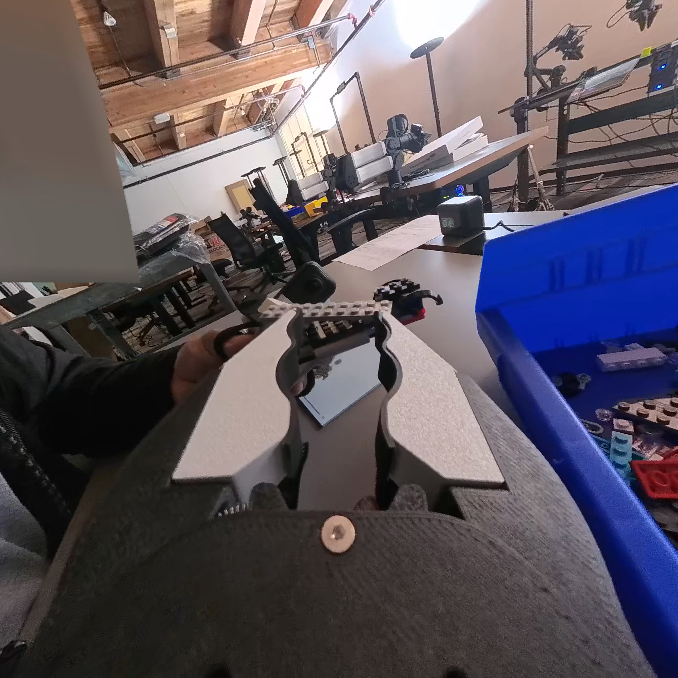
* **sensor-to-spot at pixel (592, 444) distance:** 0.12 m
* **d_depth(the spot at pixel (513, 59), the spot at pixel (114, 351)):** 0.64 m
* **the spot at pixel (669, 64) depth value:** 1.52 m
* **more remote of the spot at pixel (147, 319) and the spot at pixel (659, 600):** The spot at pixel (147, 319)
* **true distance the spot at pixel (592, 444) to the spot at pixel (513, 59):** 4.57 m
